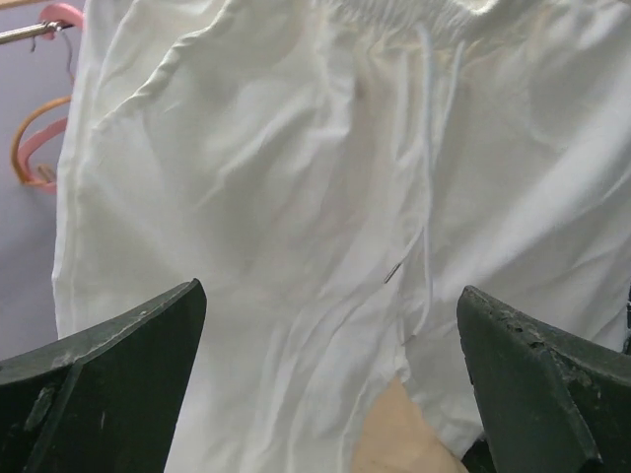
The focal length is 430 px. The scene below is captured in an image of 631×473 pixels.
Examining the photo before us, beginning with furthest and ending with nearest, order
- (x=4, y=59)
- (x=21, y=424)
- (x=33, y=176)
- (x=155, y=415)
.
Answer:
(x=33, y=176), (x=4, y=59), (x=155, y=415), (x=21, y=424)

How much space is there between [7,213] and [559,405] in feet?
2.515

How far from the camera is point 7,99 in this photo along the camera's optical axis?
0.627 metres

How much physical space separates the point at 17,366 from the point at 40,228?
0.717 metres

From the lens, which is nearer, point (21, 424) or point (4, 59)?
point (21, 424)

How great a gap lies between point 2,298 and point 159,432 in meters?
0.702

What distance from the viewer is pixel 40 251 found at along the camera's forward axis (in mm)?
693

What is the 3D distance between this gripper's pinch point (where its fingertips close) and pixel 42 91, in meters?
0.698

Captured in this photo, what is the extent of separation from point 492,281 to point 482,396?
0.190 m

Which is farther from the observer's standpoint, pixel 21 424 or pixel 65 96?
pixel 65 96

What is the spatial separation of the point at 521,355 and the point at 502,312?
0.051 feet

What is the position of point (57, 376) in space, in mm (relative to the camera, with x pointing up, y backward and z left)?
(-24, -74, 44)

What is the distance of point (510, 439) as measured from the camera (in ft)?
0.332

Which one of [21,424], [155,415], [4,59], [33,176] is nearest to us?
[21,424]

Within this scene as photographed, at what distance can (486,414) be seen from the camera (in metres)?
0.117

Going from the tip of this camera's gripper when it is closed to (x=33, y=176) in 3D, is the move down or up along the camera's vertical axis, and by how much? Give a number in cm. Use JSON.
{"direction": "up", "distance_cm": 11.0}

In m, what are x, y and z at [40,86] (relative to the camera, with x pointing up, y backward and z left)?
(0.226, -0.654, 0.411)

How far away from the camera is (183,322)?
0.131m

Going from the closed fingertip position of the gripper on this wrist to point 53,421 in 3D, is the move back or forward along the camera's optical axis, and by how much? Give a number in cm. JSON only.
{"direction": "back", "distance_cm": 7.7}

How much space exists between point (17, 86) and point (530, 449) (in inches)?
30.36

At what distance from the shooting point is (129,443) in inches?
3.85

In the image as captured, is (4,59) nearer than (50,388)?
No

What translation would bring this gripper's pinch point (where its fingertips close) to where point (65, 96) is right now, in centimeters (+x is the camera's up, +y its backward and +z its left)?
(23.9, -53.1, 39.4)

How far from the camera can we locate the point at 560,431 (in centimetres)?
7.9

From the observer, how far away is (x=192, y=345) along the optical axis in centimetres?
14.0

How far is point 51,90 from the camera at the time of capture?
26.21 inches

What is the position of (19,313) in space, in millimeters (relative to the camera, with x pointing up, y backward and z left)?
(-122, -683, 465)
